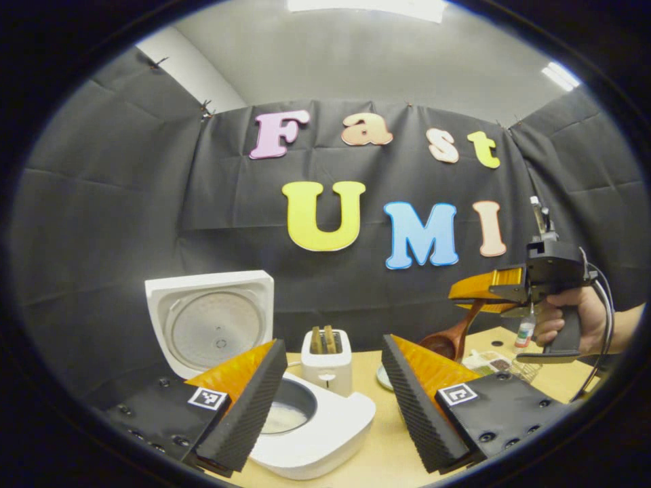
The nearer to the camera, of the white toaster @ (327, 359) and the spot at (305, 242), is the white toaster @ (327, 359).
Seen from the camera, the spot at (217, 251) lies at a depth of 34.7 inches.
From the lens, the spot at (310, 213) is about 35.6 inches away.
Along the camera's viewing axis, the spot at (352, 251) is 35.4 inches out.
Looking through the camera, the spot at (344, 300) is about 34.9 inches away.
The estimated distance from the white toaster @ (327, 359) to the spot at (359, 242) is 21.9 inches.
The distance from the camera to the spot at (190, 219) is 34.8 inches.
